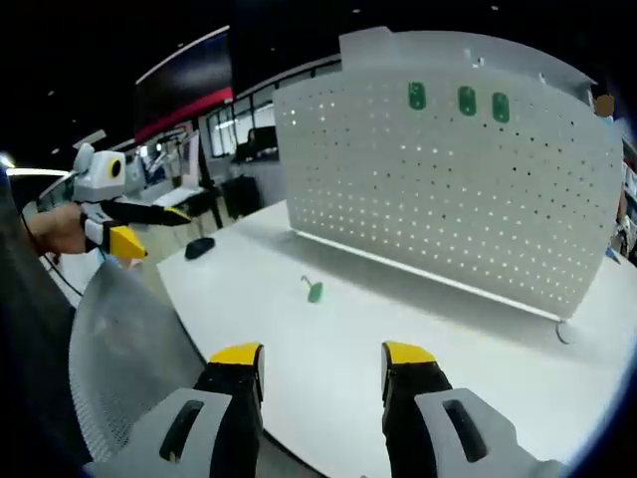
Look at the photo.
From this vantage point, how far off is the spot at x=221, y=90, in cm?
51.3 cm

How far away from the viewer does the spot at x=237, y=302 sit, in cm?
35.1 cm

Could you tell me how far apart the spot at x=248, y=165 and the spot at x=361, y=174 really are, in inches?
103.7 in

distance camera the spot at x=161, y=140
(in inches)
137.1 in

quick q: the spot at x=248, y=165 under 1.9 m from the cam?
No

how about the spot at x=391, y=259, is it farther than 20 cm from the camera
Yes

